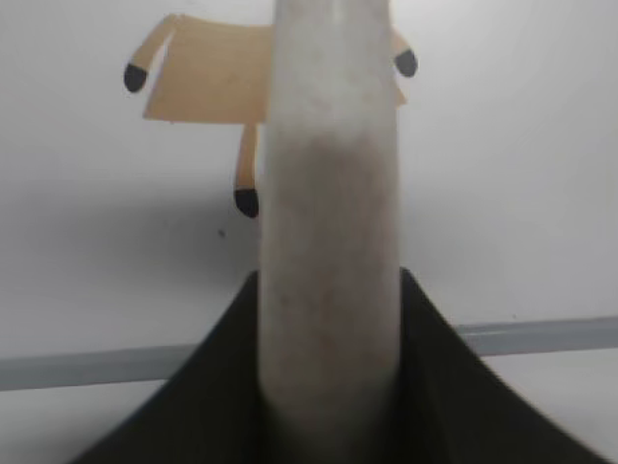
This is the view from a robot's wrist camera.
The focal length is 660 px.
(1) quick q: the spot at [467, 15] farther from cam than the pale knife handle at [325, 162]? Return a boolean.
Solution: true
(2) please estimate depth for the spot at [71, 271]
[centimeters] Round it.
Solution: 16 cm
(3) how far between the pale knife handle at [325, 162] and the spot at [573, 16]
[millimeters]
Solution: 98 mm
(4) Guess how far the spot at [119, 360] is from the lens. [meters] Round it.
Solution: 0.17 m
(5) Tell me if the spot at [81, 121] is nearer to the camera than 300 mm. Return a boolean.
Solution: true
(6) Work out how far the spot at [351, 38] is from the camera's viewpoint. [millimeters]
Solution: 79 mm
